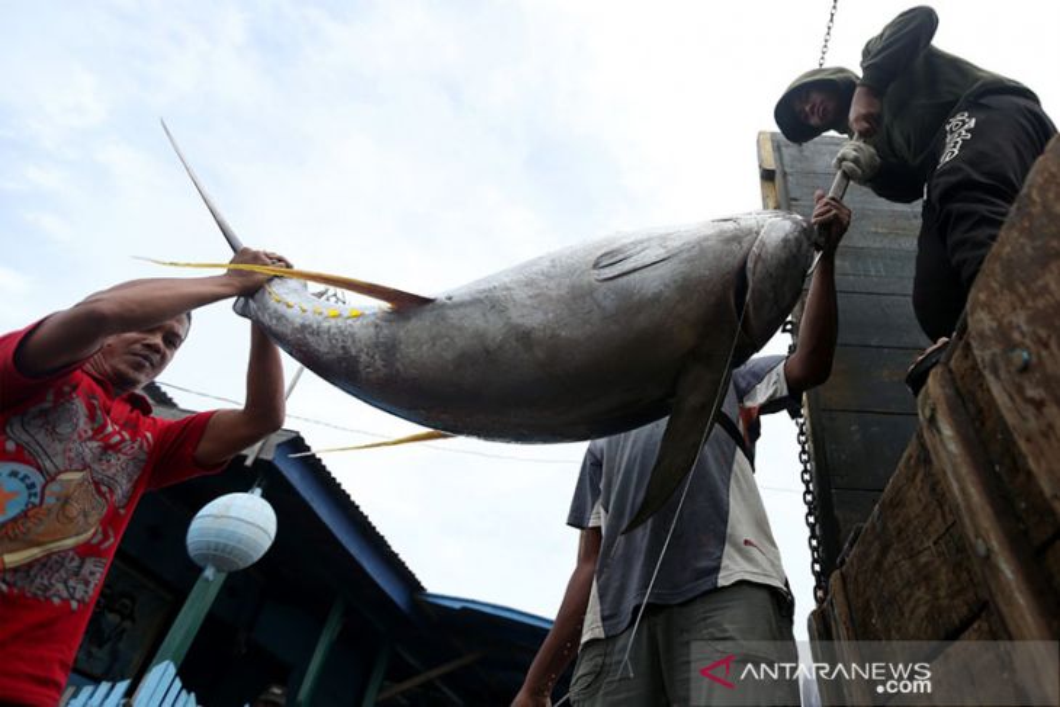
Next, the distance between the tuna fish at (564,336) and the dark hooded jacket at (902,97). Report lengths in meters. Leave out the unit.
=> 1.44
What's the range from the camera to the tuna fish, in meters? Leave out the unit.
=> 1.72
